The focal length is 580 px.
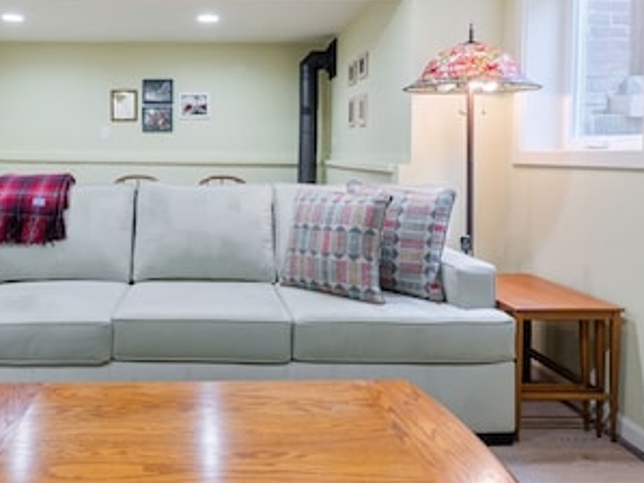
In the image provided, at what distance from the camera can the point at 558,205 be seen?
293 centimetres

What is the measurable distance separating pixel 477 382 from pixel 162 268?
1.34 meters

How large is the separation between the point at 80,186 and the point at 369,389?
5.69ft

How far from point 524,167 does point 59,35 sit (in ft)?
12.9

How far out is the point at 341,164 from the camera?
4.64 metres

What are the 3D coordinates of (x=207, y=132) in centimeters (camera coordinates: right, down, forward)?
(-113, -106, 545)

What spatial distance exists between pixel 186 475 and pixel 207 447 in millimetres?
124

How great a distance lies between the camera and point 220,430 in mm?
1386

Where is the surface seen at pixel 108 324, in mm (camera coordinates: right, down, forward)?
(-785, 303, 2047)

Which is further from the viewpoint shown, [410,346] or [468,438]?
[410,346]

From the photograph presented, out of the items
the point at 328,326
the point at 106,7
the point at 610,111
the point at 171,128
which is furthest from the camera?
the point at 171,128

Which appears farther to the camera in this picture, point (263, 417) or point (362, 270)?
point (362, 270)

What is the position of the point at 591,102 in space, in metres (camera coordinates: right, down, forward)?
(1.21, -0.67, 3.00)

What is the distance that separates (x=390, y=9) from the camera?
353cm

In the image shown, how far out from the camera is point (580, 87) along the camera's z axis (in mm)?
3034

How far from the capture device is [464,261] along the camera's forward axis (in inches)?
99.6

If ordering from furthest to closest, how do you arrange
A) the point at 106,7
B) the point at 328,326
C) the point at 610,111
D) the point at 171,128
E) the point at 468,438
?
the point at 171,128
the point at 106,7
the point at 610,111
the point at 328,326
the point at 468,438

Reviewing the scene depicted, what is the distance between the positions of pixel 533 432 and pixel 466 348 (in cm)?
51

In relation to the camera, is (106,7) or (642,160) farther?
(106,7)

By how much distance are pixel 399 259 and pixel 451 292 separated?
0.74ft

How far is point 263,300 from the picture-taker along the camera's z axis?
236 centimetres

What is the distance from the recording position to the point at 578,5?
3.02 metres

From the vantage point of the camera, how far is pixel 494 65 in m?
2.65
